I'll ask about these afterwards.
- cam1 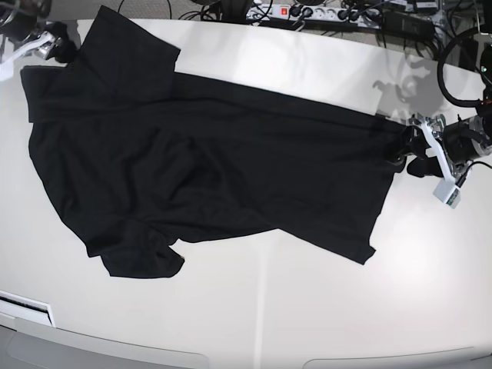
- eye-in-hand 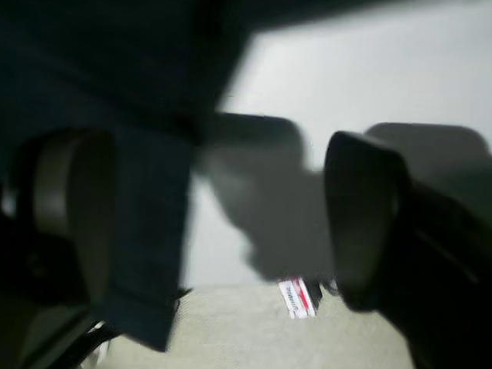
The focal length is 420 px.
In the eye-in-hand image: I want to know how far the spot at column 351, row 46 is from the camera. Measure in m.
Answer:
0.163 m
